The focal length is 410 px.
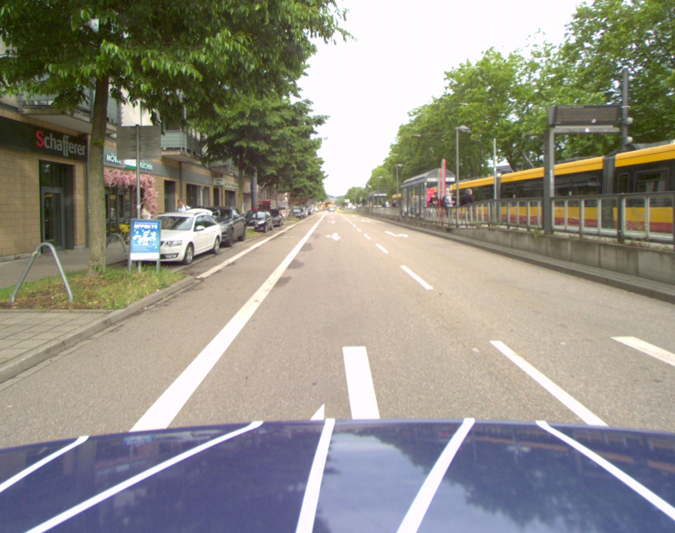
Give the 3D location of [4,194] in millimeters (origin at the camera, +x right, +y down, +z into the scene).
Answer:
(-9151, -1980, 10969)

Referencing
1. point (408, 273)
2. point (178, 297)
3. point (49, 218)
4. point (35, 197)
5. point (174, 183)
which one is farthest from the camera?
point (174, 183)

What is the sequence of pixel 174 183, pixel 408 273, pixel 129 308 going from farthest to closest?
pixel 174 183 → pixel 408 273 → pixel 129 308

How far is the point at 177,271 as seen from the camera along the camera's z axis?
11.4 meters

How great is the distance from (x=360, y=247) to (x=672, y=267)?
1078 cm

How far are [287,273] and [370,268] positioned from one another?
7.23ft

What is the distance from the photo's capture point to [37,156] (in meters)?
11.9

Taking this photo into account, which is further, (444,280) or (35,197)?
(35,197)

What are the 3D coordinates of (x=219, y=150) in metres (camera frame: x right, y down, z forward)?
(-6.95, -6.79, 23.34)

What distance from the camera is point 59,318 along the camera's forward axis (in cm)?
626

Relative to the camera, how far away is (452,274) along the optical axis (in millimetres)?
9843

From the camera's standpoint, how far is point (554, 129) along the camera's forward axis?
9.92 m

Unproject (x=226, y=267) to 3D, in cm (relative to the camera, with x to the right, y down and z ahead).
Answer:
(-331, -1, 1222)

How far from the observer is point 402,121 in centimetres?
5901

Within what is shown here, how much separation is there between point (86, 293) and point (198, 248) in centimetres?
505

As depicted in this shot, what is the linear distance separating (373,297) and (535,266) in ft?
15.0

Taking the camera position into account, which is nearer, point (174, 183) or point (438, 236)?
point (438, 236)

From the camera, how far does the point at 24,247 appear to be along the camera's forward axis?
38.9 ft

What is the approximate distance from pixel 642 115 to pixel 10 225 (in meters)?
41.1

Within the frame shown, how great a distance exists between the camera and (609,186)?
16.5m

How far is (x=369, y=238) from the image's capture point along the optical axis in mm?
20772

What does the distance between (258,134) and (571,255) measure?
16.0 meters

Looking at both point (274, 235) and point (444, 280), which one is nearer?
point (444, 280)
